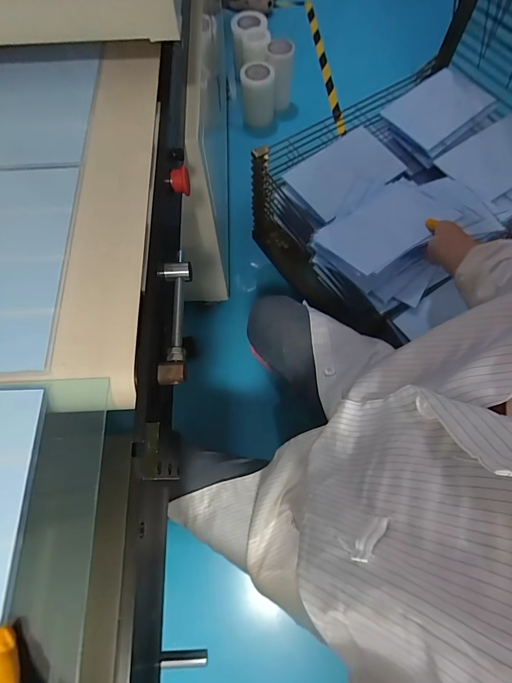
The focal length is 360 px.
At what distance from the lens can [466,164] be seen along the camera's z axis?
0.92 meters

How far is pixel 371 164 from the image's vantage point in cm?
97.4

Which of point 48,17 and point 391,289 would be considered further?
point 391,289

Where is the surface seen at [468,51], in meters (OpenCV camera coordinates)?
(0.599, -0.817, 1.009)

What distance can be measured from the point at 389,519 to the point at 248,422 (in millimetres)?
1020

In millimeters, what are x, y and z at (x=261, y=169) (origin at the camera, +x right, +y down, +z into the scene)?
(15, -462, 964)

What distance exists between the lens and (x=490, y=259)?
49.8cm

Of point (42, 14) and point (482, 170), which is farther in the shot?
point (482, 170)

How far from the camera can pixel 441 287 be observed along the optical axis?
814 millimetres

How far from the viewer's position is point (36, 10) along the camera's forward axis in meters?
0.44

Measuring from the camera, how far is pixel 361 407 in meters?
0.33

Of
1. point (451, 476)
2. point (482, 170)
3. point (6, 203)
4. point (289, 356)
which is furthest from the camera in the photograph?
point (482, 170)

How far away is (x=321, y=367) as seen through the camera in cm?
56.8

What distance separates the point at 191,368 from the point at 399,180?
81.9cm

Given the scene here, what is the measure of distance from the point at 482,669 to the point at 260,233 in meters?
1.15

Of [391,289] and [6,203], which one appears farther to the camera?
[391,289]

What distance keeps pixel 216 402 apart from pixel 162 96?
2.846ft

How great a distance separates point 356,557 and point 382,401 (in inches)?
5.24

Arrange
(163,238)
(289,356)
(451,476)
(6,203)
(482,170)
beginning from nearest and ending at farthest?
(451,476) < (6,203) < (289,356) < (163,238) < (482,170)

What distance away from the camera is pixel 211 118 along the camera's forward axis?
1.43 m

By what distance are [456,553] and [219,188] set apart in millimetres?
1814

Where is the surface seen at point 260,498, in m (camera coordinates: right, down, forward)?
(0.006, 0.212, 0.486)

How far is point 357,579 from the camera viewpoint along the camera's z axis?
0.21 meters
